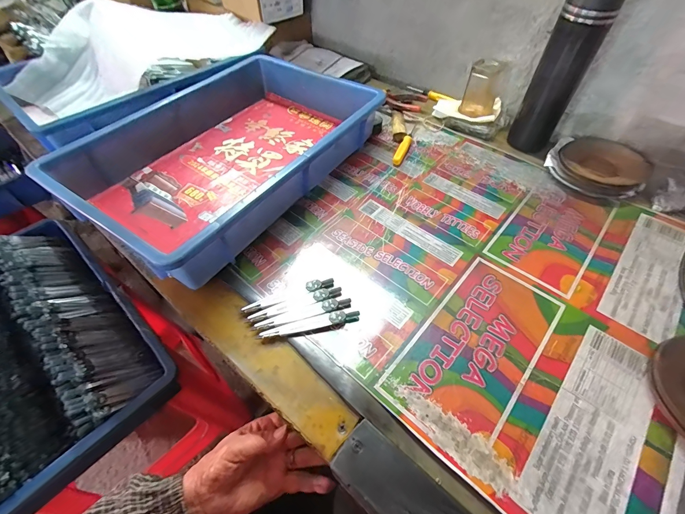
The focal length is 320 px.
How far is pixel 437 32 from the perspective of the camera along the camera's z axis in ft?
1.94

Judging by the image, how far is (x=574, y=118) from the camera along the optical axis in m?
0.54

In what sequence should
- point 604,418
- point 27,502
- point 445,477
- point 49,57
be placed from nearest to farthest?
point 445,477
point 604,418
point 27,502
point 49,57

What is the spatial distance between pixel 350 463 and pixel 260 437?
0.10 metres

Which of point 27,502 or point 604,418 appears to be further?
point 27,502

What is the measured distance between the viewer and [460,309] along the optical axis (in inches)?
14.48

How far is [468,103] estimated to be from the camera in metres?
0.59

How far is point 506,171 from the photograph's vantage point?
518 mm

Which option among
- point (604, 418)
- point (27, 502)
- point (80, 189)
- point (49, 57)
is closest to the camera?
point (604, 418)

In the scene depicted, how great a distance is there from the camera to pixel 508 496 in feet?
0.85

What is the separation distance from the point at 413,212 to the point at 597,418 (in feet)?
0.99

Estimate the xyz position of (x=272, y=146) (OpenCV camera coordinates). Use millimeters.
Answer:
(-121, -192, 558)

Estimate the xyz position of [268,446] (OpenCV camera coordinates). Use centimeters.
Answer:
(-7.3, 18.5, 31.3)

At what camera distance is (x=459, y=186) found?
19.61 inches

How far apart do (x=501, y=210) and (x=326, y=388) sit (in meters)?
0.35

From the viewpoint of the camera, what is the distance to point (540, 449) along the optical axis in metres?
0.28

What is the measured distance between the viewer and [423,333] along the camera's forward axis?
1.147 feet

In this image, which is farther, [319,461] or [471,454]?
[319,461]

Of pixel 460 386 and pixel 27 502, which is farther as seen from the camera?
pixel 27 502

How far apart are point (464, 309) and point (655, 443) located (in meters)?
0.19

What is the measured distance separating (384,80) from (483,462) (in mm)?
732

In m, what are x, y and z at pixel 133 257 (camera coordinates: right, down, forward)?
(-0.270, 0.000, 0.415)

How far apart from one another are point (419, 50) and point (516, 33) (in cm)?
17.4
